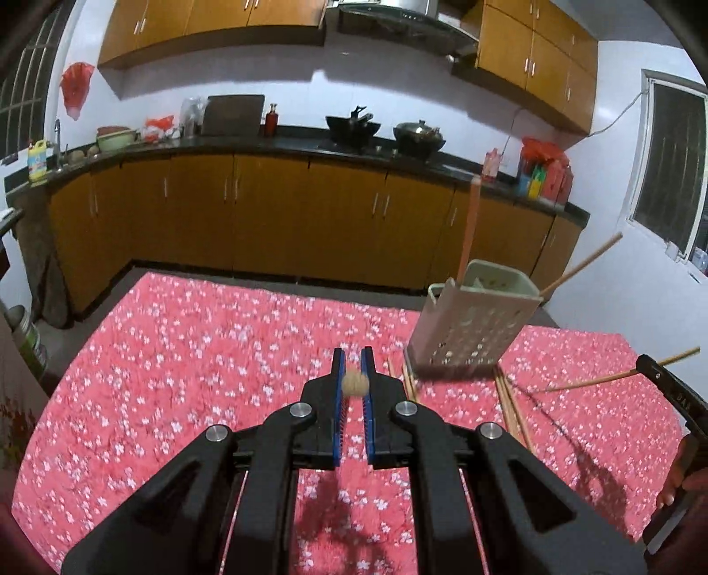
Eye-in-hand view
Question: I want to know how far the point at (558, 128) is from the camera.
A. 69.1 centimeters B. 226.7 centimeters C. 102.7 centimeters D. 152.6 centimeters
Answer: D

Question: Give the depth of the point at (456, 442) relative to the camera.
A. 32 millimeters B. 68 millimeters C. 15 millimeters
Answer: B

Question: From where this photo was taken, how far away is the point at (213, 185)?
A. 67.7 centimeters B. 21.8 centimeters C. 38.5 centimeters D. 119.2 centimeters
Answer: D

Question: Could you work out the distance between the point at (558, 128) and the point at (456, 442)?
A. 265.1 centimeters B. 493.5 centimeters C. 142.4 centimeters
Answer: A

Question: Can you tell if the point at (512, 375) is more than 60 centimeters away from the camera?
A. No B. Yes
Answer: A

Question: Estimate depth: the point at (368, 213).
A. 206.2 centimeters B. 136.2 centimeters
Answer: B

